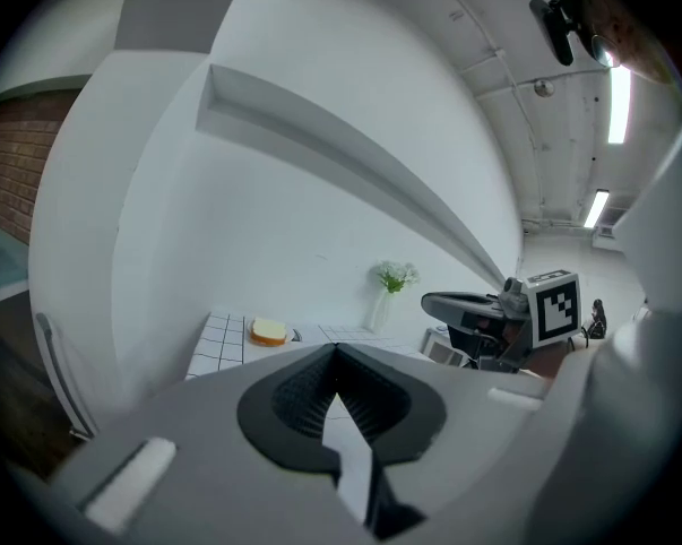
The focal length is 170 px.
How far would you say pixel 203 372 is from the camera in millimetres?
254

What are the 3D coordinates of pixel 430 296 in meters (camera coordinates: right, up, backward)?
(0.116, -0.033, -0.208)

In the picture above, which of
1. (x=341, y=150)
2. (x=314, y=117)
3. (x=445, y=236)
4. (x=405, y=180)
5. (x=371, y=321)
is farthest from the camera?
(x=445, y=236)

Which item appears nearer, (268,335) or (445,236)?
(268,335)

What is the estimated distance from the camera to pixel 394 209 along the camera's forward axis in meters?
0.781

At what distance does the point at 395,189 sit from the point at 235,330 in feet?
2.878

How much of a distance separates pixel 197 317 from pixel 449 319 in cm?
68.2

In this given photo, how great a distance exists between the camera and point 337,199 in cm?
63.1

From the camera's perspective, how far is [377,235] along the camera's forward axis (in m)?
0.759

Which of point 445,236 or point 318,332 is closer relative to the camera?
point 318,332

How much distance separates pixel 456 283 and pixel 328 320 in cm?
114.4

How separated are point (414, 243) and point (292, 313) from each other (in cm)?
72.3

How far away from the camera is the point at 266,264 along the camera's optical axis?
55.5 centimetres

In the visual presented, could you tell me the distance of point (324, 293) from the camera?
2.254ft

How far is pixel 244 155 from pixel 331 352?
62.7cm

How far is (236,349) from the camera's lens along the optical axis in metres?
0.369

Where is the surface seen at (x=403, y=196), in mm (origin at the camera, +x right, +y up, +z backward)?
(319, 388, -794)

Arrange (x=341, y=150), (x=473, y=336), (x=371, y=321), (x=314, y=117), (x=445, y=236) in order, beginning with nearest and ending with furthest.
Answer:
(x=473, y=336), (x=314, y=117), (x=341, y=150), (x=371, y=321), (x=445, y=236)

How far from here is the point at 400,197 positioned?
788 millimetres

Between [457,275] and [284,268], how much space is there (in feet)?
4.364

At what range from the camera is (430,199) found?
0.762 meters

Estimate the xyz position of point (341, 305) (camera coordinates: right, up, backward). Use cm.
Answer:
(0.0, -14.6, -73.9)
